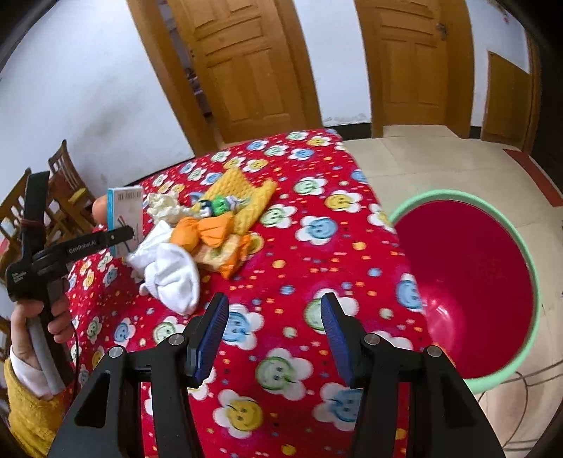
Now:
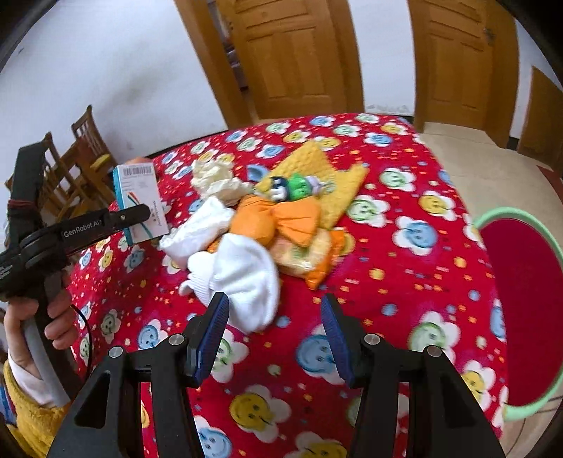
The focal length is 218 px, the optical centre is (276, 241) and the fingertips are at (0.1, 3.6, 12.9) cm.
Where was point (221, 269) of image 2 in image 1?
[158, 268]
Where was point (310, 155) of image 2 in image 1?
[230, 179]
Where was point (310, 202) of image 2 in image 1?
[225, 216]
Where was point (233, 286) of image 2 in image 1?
[167, 278]
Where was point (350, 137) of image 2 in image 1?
[277, 157]
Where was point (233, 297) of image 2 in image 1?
[167, 287]
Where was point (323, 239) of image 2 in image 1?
[233, 241]
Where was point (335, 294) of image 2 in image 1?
[245, 282]
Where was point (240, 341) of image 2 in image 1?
[181, 323]
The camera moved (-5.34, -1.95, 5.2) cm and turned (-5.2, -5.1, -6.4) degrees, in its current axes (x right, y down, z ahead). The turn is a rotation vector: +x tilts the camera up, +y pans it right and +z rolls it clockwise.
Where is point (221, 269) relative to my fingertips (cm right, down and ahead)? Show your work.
Match in image 1: (158, 268)
Lens distortion: too large to triangulate
Depth by eye: about 11.6 cm
Right of the camera = (x - centre x) * depth / focal length = (221 - 276) * 11.6 / 218 = -2.9 cm
Down from the camera = (y - centre y) * depth / focal length = (269 - 241) * 11.6 / 218 = 1.5 cm
From the fingertips = (right, down, depth) - fingertips = (-2.9, 1.5, 11.6) - (0.1, 3.6, 12.9) = (-3.0, -2.1, -1.3) cm
Between the fingers? no
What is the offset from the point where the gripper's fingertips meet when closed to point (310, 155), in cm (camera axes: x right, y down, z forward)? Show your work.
Match in image 1: (230, 179)
Lens distortion: too large to triangulate
Depth by eye: about 18.9 cm
Right of the camera: about 3.1 cm
Down from the camera: about -7.9 cm
From the fingertips = (right, down, depth) - fingertips = (3.1, -7.9, 18.9) - (0.1, 3.6, 12.9) = (3.0, -11.5, 6.0) cm
Between the fingers? no
